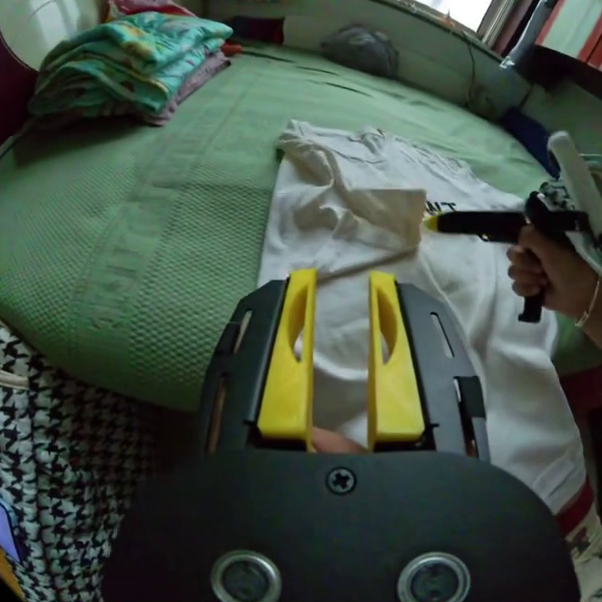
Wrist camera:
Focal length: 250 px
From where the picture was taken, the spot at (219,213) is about 12 inches away.
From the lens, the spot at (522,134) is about 37 inches away.
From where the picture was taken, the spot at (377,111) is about 23 inches away.
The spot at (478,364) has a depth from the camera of 10 inches.
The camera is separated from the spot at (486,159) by 23 inches.
